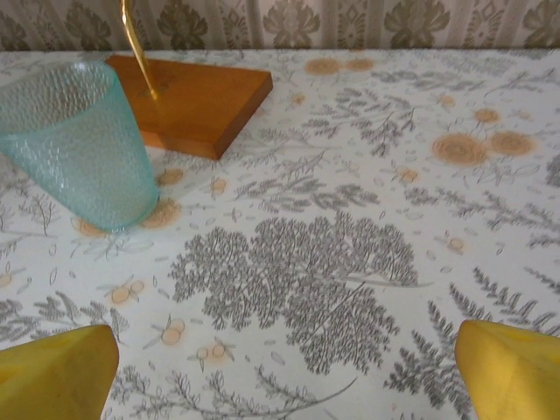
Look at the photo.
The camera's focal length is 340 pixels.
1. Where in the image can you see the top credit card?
The camera can't see the top credit card from here.
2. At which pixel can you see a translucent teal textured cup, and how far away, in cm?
(74, 144), 18.2 centimeters
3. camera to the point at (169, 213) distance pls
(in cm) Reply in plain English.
Approximately 25.8 centimeters.
